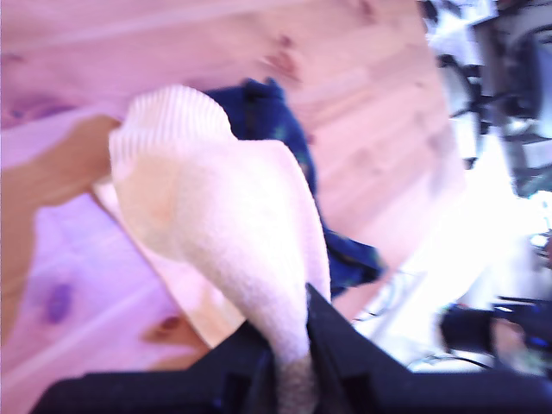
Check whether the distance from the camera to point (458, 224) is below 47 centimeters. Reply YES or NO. NO
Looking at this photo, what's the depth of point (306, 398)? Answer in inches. 3.9
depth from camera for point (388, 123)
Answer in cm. 55.6
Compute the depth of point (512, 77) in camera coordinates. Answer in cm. 215.9
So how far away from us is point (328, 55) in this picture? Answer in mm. 479
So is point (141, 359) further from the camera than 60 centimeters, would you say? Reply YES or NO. NO
